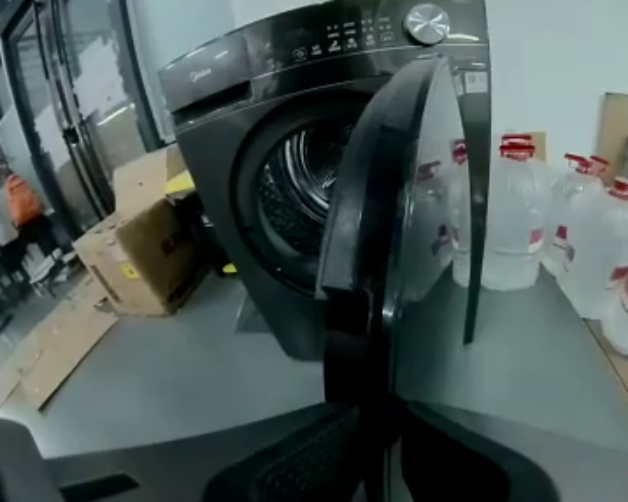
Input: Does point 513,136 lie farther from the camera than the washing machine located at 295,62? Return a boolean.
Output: true
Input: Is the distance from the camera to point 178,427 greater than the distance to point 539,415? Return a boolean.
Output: true
